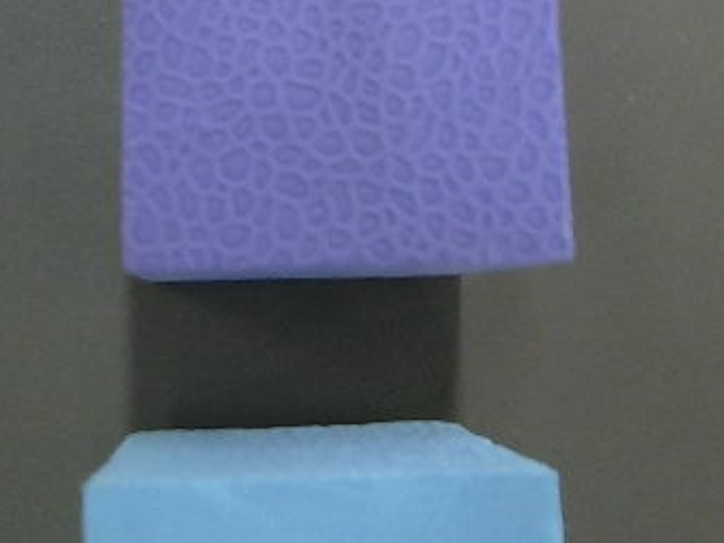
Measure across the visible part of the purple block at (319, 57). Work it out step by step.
Physical size ~ 6.1 cm
Endpoints: (124, 59), (560, 56)
Size in pixels = sqrt((560 - 124)**2 + (59 - 56)**2) = 436 px
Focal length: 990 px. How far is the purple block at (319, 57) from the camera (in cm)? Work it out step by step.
Distance = focal length * physical size / size in pixels = 990 * 6.1 / 436 = 13.9 cm
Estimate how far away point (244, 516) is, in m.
0.126
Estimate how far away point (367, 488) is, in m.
0.127
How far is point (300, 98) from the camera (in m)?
0.137
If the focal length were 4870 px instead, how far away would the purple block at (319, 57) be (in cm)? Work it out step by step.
Distance = focal length * physical size / size in pixels = 4870 * 6.1 / 436 = 68.1 cm
